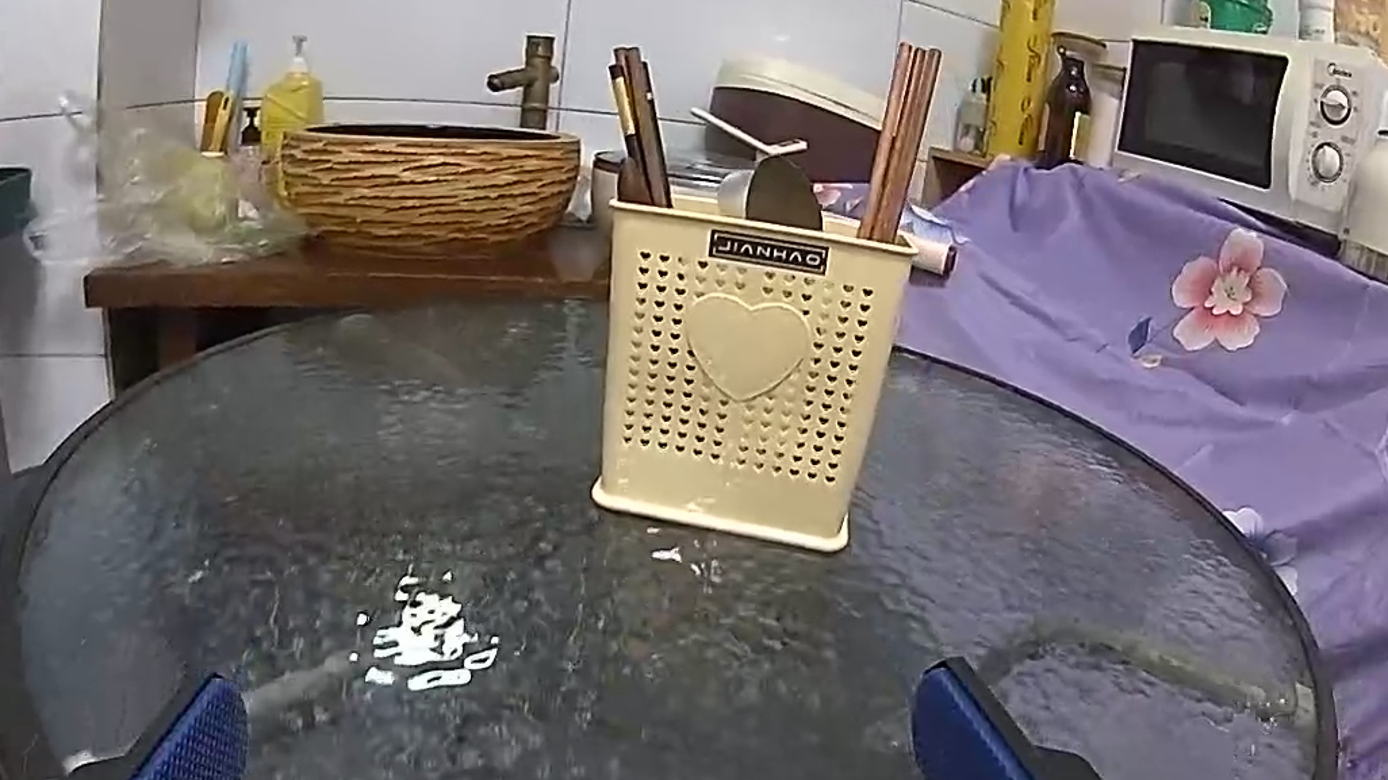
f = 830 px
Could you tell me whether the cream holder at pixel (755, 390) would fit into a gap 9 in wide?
Yes.

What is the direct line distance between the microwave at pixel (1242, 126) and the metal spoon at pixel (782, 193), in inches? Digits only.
36.5

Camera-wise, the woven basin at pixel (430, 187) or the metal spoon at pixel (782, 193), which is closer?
metal spoon

